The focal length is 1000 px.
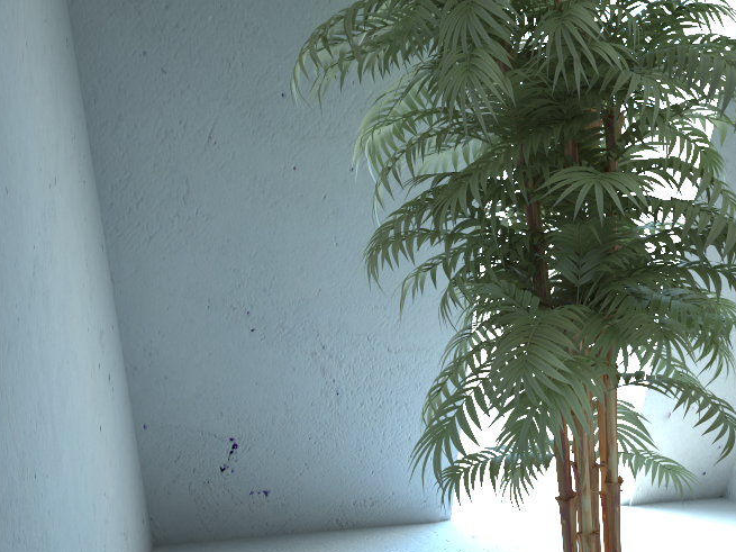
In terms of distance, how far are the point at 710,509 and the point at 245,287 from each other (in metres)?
1.97

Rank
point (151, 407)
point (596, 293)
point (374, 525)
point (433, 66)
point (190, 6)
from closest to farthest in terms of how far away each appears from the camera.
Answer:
point (596, 293) → point (433, 66) → point (190, 6) → point (151, 407) → point (374, 525)

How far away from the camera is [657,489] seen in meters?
3.83

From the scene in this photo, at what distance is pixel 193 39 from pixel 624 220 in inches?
47.8

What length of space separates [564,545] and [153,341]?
1624 mm

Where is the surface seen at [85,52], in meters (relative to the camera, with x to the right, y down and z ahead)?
(-0.72, -0.57, 2.57)

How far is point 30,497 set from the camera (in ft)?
5.84

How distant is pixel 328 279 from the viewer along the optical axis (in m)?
3.07

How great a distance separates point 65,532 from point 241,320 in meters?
1.14

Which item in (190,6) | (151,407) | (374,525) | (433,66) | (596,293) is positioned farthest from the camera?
(374,525)

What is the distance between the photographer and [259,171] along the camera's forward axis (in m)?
2.83

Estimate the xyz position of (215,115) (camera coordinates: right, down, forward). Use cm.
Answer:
(-41, -43, 271)

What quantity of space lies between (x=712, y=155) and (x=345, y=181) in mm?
1112

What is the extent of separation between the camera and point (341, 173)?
9.39 feet

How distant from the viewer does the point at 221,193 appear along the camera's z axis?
9.36 feet

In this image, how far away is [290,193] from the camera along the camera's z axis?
2.88m

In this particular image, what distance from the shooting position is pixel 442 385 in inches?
83.1

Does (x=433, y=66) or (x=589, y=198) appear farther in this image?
(x=433, y=66)

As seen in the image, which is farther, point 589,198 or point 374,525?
point 374,525

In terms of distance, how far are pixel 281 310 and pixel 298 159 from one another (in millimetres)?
533

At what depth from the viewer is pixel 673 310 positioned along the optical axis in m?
1.73

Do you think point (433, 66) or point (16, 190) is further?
point (433, 66)

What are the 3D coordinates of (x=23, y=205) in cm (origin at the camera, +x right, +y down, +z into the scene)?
(-64, -13, 186)
